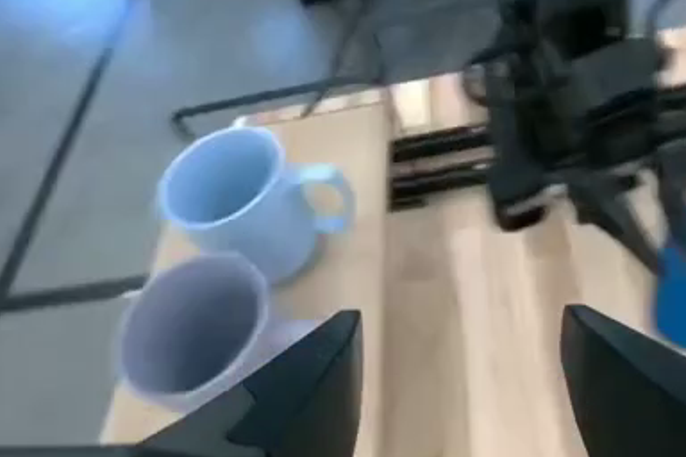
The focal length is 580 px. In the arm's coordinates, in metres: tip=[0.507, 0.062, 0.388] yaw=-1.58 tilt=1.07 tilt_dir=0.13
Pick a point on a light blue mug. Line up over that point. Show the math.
Light blue mug: pixel (231, 188)
Spot straight below the gripper: below the image
Error right in the image ≈ -0.177 m
Error up in the image ≈ 0.230 m
Image right, in the arm's axes = (cos(yaw), sin(yaw)) = (cos(-1.58), sin(-1.58)) = (-0.009, -1.000)
Image up, in the arm's axes = (-sin(yaw), cos(yaw)) = (1.000, -0.009)
Move = error right · image right + error up · image up = -0.177 · (-0.009, -1.000) + 0.230 · (1.000, -0.009) = (0.232, 0.175) m
Target = tip + move = (0.507, 0.062) + (0.232, 0.175) = (0.739, 0.237) m
Distance to move = √(0.232² + 0.175²) = 0.291 m
Lined up to begin with (within 0.02 m)? 0.291 ≥ 0.02, so no
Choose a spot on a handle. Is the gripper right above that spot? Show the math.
Handle: pixel (318, 174)
Spot straight below the gripper: below the image
Error right in the image ≈ -0.113 m
Error up in the image ≈ 0.231 m
Image right, in the arm's axes = (cos(yaw), sin(yaw)) = (cos(-1.58), sin(-1.58)) = (-0.009, -1.000)
Image up, in the arm's axes = (-sin(yaw), cos(yaw)) = (1.000, -0.009)
Move = error right · image right + error up · image up = -0.113 · (-0.009, -1.000) + 0.231 · (1.000, -0.009) = (0.232, 0.111) m
Target = tip + move = (0.507, 0.062) + (0.232, 0.111) = (0.739, 0.173) m
Distance to move = √(0.232² + 0.111²) = 0.257 m
Lined up (within 0.02 m)? 0.257 ≥ 0.02, so no
